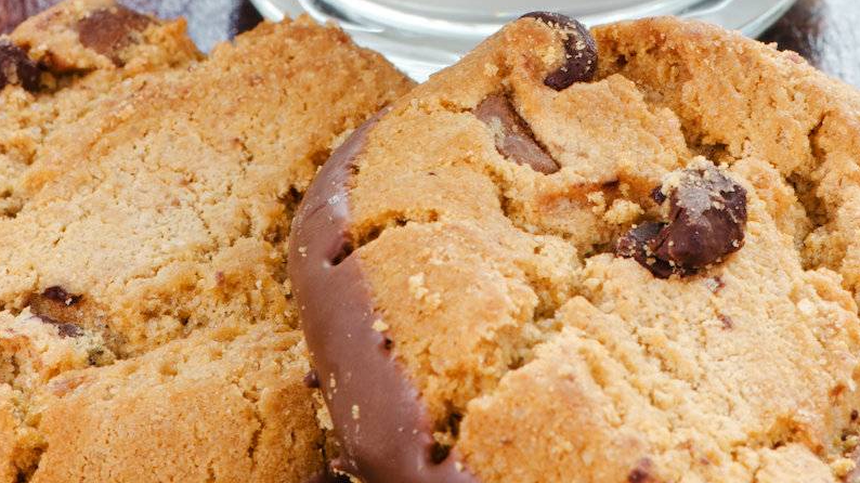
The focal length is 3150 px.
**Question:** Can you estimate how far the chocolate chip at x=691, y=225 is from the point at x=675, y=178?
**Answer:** Around 0.8 centimeters.

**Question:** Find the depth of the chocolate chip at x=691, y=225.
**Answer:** Around 29.3 centimeters.

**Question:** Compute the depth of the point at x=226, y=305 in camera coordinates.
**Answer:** Around 30.5 centimeters.

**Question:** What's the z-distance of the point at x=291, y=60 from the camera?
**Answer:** Around 32.9 centimeters.

